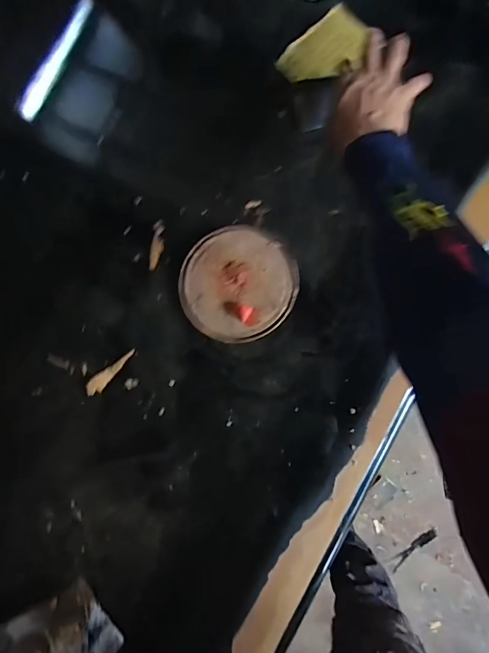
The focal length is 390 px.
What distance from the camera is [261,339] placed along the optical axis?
50.1cm

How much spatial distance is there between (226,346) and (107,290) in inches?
7.51

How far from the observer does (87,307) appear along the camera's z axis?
21.33 inches

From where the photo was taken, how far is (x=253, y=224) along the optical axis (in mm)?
525

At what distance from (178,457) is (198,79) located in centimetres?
51.5

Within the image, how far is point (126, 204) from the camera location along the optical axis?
0.550m

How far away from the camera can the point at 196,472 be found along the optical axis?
1.623 ft

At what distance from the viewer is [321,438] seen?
0.484 m

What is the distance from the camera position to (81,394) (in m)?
0.519

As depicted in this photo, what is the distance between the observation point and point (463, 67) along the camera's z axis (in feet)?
1.679

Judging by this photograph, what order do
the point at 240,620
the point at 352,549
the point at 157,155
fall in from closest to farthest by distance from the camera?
1. the point at 240,620
2. the point at 157,155
3. the point at 352,549

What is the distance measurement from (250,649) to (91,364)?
0.399 meters

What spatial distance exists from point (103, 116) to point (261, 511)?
1.896 ft

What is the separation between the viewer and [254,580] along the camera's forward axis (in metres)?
0.471

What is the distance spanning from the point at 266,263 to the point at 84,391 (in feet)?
0.979

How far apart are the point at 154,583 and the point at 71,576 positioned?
10.8cm

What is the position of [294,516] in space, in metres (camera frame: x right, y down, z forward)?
(0.061, 0.234, 0.475)

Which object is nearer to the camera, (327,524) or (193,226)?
(327,524)

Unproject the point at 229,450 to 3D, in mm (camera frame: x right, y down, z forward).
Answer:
(-19, 159, 495)

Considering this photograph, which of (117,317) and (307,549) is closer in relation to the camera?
(307,549)

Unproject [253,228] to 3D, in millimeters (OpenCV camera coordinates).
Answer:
(12, -131, 520)

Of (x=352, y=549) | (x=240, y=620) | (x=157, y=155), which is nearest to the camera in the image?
(x=240, y=620)

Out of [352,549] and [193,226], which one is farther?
[352,549]
